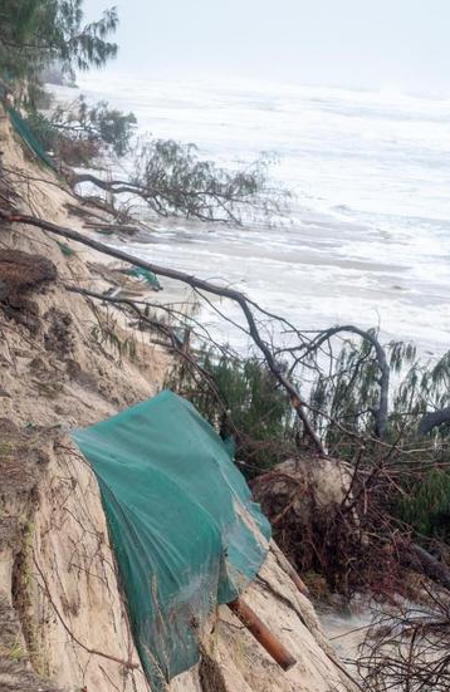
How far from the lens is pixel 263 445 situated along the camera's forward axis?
12.3 metres

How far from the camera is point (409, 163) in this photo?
66.6 m

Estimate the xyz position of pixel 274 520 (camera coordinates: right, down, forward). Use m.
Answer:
(0.48, 1.69, 11.44)

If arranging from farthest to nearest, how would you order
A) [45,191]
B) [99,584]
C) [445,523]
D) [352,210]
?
[352,210] → [45,191] → [445,523] → [99,584]

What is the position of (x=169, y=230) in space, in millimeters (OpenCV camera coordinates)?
(-1490, -3071, 31620)

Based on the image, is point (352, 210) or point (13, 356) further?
point (352, 210)

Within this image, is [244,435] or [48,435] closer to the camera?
[48,435]

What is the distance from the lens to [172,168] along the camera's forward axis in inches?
1360

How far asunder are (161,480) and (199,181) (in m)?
28.5

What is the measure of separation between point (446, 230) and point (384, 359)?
2985cm

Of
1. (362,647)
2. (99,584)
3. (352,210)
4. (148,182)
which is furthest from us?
(352,210)

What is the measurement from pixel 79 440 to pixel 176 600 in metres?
1.17

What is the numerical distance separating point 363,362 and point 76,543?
28.3 ft

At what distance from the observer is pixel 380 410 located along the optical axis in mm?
13147

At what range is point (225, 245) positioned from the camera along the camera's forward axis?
104 ft

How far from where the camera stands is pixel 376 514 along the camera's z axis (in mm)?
11789

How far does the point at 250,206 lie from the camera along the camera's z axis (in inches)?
1451

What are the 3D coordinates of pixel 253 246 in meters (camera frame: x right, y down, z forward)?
(0.76, -2.69, 32.25)

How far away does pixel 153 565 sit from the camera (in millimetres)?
5789

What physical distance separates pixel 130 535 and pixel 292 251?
26.7 metres

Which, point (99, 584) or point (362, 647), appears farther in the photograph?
point (362, 647)

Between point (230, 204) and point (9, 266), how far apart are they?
2621 centimetres

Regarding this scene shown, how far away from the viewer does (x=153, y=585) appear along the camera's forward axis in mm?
5720
